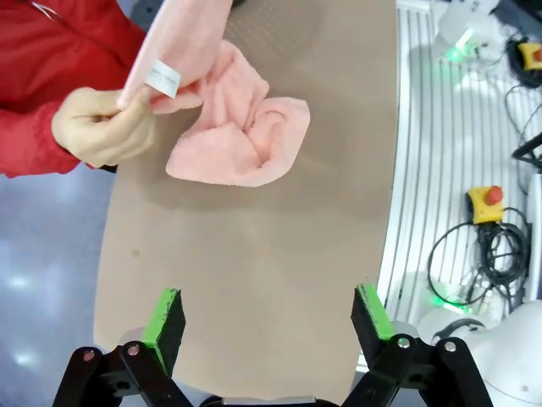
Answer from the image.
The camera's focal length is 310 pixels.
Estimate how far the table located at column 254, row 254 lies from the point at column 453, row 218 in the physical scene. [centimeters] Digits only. 47.8
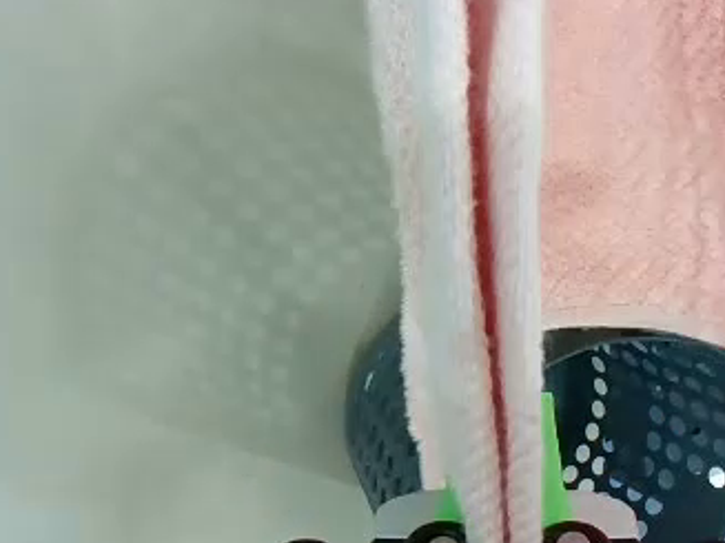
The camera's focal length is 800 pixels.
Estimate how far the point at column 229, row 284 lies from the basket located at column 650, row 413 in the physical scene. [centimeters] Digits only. 31.1
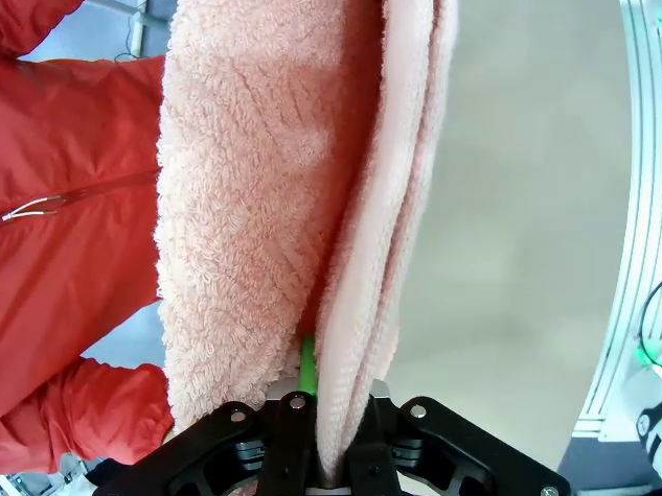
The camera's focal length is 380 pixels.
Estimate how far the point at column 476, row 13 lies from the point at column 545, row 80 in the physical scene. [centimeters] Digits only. 13.0
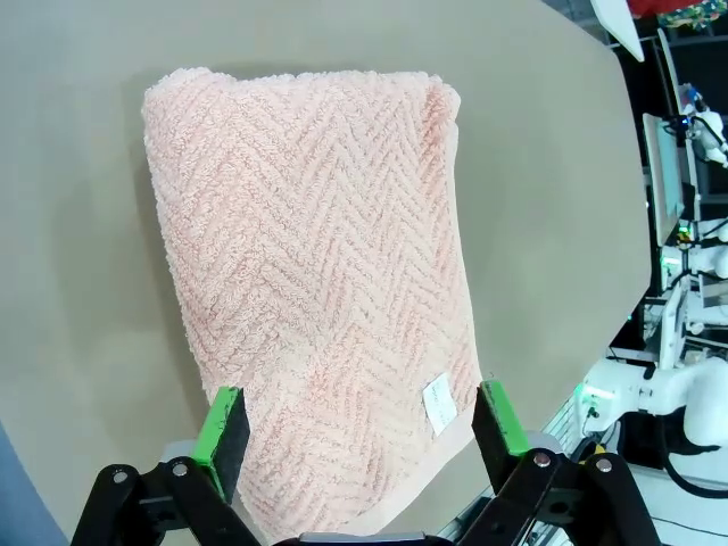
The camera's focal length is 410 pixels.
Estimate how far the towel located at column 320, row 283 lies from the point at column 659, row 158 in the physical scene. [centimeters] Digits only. 199.6
